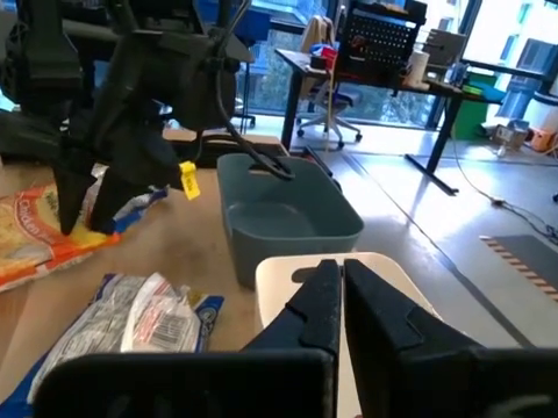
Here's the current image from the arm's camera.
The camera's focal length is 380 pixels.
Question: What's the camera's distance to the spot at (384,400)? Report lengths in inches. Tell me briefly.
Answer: 2.7in.

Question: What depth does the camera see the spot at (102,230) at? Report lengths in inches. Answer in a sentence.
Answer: It's about 16.0in away.

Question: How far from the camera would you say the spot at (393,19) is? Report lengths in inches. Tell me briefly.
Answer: 82.6in.

